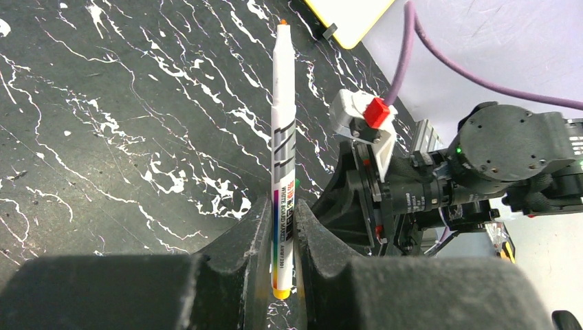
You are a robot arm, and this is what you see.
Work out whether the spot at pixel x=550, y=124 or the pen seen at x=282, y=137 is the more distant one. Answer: spot at pixel x=550, y=124
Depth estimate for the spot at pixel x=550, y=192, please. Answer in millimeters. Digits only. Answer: 260
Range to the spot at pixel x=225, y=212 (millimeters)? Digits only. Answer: 327
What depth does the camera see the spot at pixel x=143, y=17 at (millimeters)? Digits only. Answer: 323
